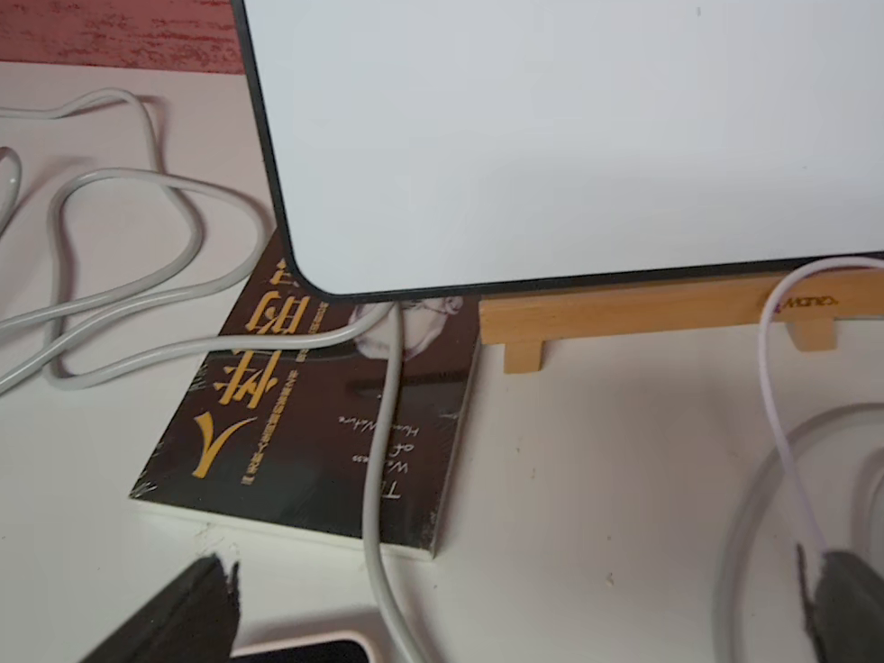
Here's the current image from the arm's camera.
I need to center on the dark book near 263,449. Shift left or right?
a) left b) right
a
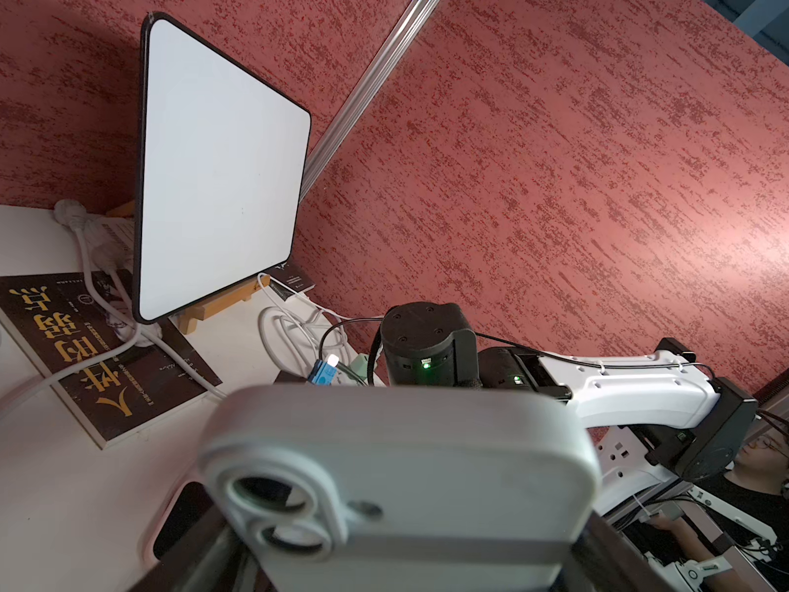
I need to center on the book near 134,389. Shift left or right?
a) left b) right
a
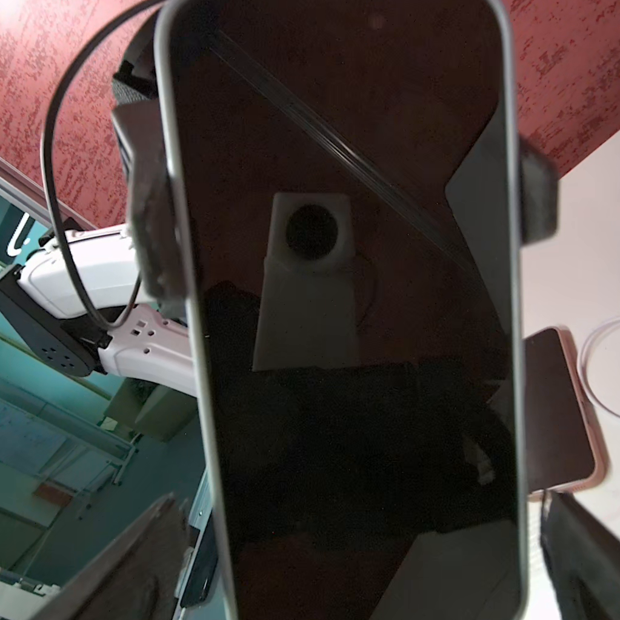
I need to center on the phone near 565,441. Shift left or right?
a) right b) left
a
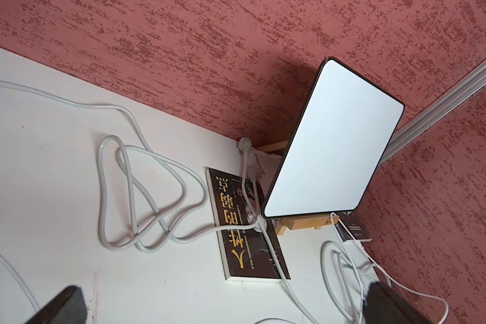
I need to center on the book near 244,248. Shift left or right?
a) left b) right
b
